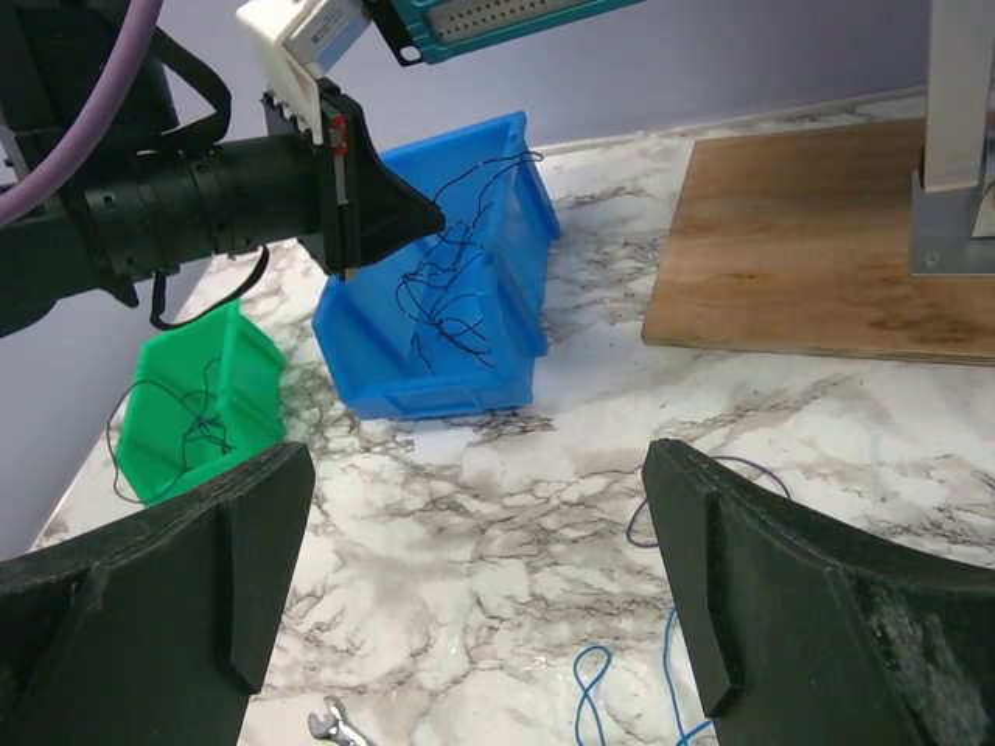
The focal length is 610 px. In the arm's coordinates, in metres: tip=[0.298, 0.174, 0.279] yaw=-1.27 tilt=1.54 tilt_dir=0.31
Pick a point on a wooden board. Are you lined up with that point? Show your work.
Wooden board: at (785, 257)
Going straight down, the gripper lands at: (672, 679)
Offset right in the image ≈ 0.138 m
Offset up in the image ≈ 0.269 m
Image right, in the arm's axes = (cos(yaw), sin(yaw)) = (cos(-1.27), sin(-1.27)) = (0.296, -0.955)
Image up, in the arm's axes = (-sin(yaw), cos(yaw)) = (0.955, 0.296)
Move = offset right × image right + offset up × image up = 0.138 × (0.296, -0.955) + 0.269 × (0.955, 0.296) = (0.298, -0.052) m
Target = tip + move = (0.298, 0.174) + (0.298, -0.052) = (0.596, 0.122) m
Distance to move = √(0.298² + (-0.052)²) = 0.303 m
Lined up (within 0.02 m)? 0.303 ≥ 0.02, so no
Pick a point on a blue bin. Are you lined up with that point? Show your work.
Blue bin: at (429, 334)
Going straight down, the gripper lands at: (672, 679)
Offset right in the image ≈ -0.163 m
Offset up in the image ≈ 0.303 m
Image right, in the arm's axes = (cos(yaw), sin(yaw)) = (cos(-1.27), sin(-1.27)) = (0.296, -0.955)
Image up, in the arm's axes = (-sin(yaw), cos(yaw)) = (0.955, 0.296)
Move = offset right × image right + offset up × image up = -0.163 × (0.296, -0.955) + 0.303 × (0.955, 0.296) = (0.241, 0.245) m
Target = tip + move = (0.298, 0.174) + (0.241, 0.245) = (0.539, 0.419) m
Distance to move = √(0.241² + 0.245²) = 0.344 m
Lined up (within 0.02 m)? 0.344 ≥ 0.02, so no
